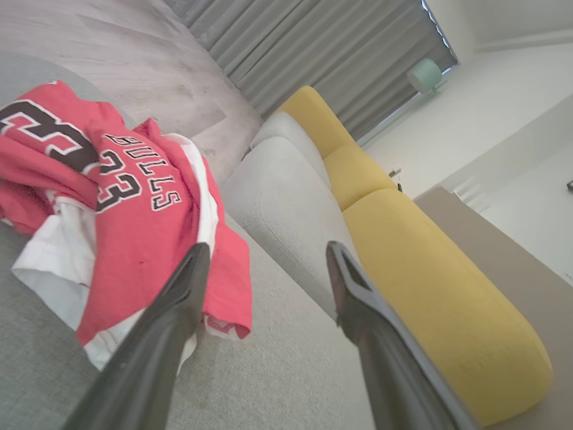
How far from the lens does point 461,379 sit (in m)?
0.725

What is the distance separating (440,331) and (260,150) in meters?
0.958

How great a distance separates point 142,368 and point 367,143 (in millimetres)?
3513

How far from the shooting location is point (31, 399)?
0.124m

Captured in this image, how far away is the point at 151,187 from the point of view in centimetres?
17.5

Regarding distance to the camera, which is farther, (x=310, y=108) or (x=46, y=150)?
(x=310, y=108)

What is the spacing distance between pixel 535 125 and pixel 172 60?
2298mm

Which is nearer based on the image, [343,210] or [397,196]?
[397,196]

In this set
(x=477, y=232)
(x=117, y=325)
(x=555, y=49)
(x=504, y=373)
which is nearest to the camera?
(x=117, y=325)

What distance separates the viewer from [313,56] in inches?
130.19

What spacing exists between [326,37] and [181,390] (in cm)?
370.0

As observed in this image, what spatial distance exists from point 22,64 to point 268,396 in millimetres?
409

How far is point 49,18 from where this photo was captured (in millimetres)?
1037

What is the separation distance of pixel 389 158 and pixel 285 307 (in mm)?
2543

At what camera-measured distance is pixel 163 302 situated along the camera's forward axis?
0.247 ft

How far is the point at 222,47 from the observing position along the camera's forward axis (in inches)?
128.06

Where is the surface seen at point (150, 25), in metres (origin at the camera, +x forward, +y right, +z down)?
(2.075, -0.987, -1.384)

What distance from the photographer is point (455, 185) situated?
6.210 ft

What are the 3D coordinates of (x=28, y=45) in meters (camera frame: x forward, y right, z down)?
(0.856, -0.818, -0.542)

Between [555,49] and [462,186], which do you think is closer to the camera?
[462,186]

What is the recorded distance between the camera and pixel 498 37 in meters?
2.924

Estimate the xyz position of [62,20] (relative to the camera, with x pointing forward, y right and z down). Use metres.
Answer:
(1.104, -0.902, -0.788)

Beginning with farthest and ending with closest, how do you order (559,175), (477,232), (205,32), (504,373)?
(205,32), (559,175), (477,232), (504,373)
